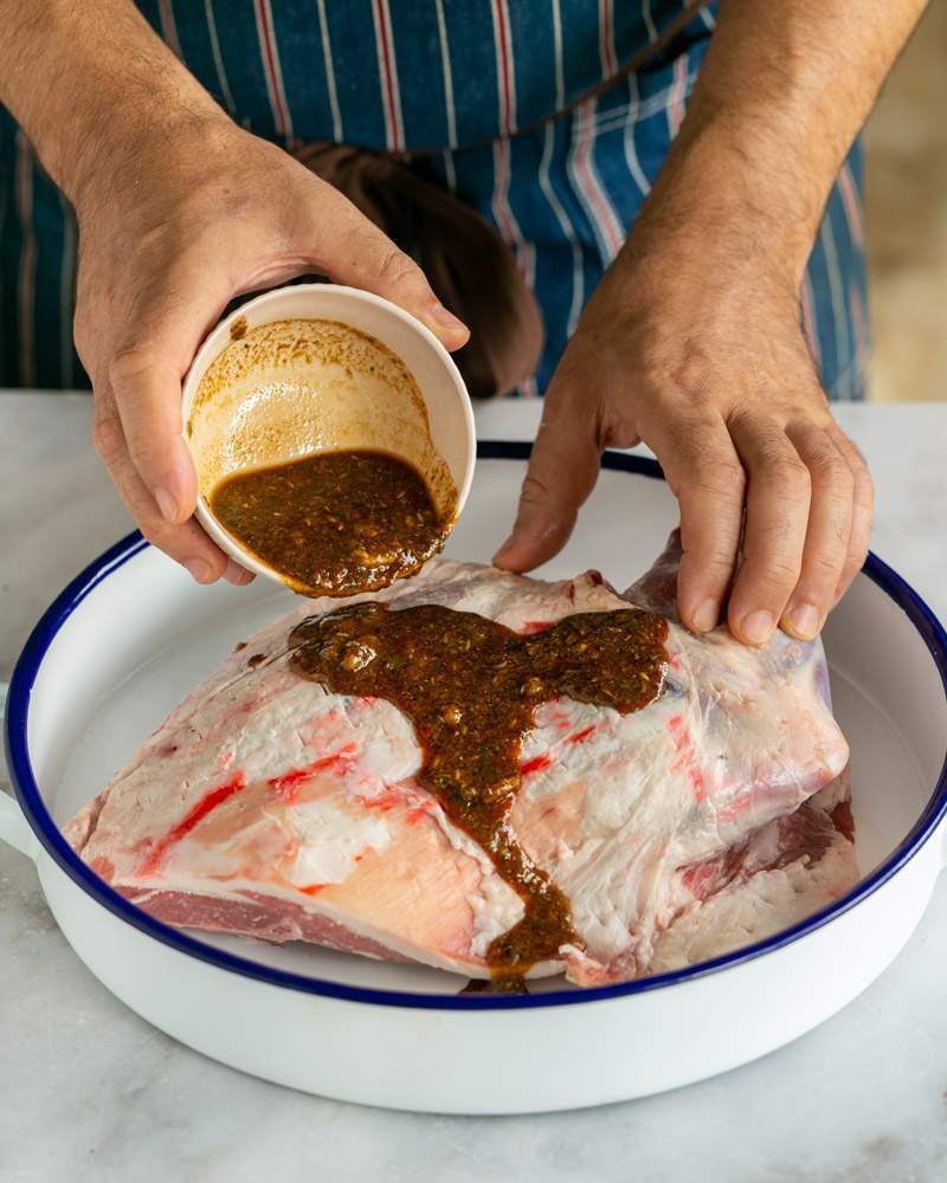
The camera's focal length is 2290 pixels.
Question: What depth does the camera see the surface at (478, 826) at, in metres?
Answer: approx. 0.747 m

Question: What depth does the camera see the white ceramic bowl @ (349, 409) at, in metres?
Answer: approx. 0.819 m

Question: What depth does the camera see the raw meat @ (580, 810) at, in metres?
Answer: approx. 0.753 m

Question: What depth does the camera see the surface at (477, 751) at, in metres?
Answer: approx. 0.759 m

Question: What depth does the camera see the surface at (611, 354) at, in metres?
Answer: approx. 0.844 m

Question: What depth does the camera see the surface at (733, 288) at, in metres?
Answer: approx. 0.855 m

